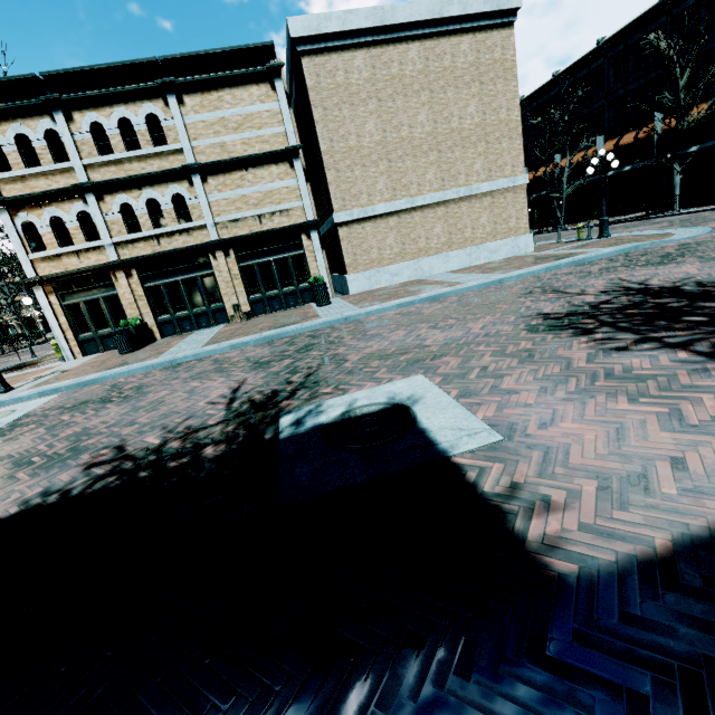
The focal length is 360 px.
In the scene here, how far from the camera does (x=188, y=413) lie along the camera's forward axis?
5.65 meters

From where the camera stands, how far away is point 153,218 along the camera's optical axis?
1428 cm

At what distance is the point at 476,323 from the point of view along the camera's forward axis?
7.20 metres

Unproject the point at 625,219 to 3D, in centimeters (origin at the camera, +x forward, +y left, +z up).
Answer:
(2542, -1903, 981)

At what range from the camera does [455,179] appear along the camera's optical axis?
16094 millimetres

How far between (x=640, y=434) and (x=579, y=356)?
188 centimetres

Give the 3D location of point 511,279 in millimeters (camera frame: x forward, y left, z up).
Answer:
(11266, -4841, 2447)

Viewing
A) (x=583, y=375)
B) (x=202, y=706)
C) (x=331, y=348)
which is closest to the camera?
(x=202, y=706)

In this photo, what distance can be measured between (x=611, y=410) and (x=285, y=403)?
386cm

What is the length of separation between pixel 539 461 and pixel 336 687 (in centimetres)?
203

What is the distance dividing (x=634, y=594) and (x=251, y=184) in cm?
1618

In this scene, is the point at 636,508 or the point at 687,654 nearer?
the point at 687,654

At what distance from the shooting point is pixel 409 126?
49.9 feet

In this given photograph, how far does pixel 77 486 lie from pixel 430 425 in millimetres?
4030

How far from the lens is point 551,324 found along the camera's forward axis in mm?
6090

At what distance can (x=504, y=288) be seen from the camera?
10211 mm

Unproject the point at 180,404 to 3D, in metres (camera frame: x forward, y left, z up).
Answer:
(6.18, 3.06, -0.82)

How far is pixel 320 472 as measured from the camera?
329 centimetres

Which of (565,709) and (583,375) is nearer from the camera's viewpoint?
(565,709)

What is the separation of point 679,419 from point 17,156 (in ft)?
63.9

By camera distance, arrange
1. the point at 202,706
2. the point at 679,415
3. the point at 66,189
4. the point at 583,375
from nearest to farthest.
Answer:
the point at 202,706 → the point at 679,415 → the point at 583,375 → the point at 66,189

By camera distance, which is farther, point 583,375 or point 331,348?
point 331,348

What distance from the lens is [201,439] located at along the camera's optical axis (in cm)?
458
